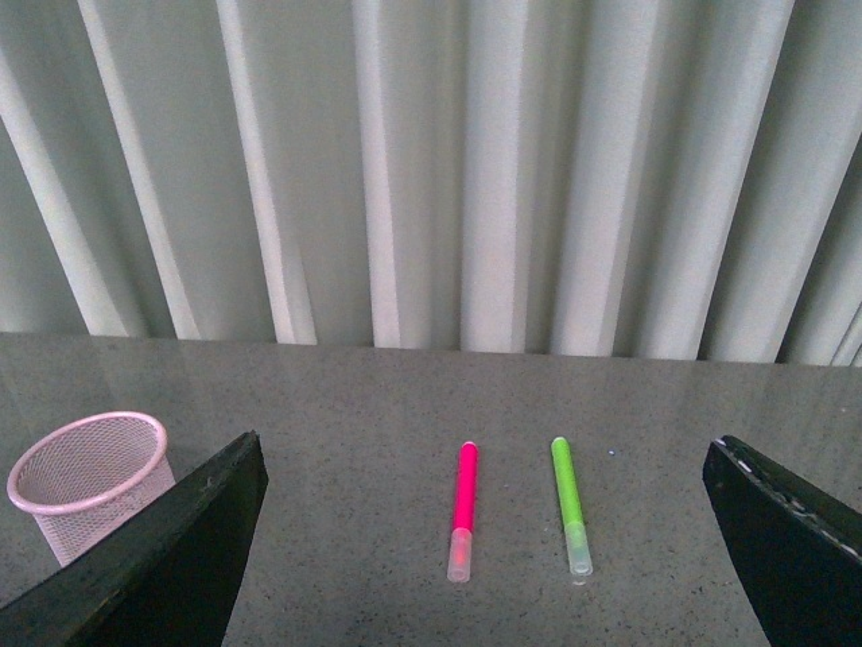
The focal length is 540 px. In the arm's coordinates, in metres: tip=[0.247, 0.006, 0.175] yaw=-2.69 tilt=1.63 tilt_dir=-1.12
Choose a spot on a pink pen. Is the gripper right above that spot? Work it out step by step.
Pink pen: pixel (462, 506)
Going straight down, the gripper lands: below the picture
Offset right in the picture ~ 0.008 m
Offset up in the picture ~ 0.234 m
Picture right, in the arm's axes = (cos(yaw), sin(yaw)) = (cos(-2.69), sin(-2.69)) = (-0.900, -0.436)
Picture up, in the arm's axes = (-sin(yaw), cos(yaw)) = (0.436, -0.900)
Move = offset right * picture right + offset up * picture up = 0.008 * (-0.900, -0.436) + 0.234 * (0.436, -0.900) = (0.095, -0.214) m
Target = tip + move = (0.247, 0.006) + (0.095, -0.214) = (0.342, -0.208) m
Distance to move = sqrt(0.095**2 + (-0.214)**2) = 0.234 m
Lined up (within 0.02 m)? 0.234 >= 0.02, so no
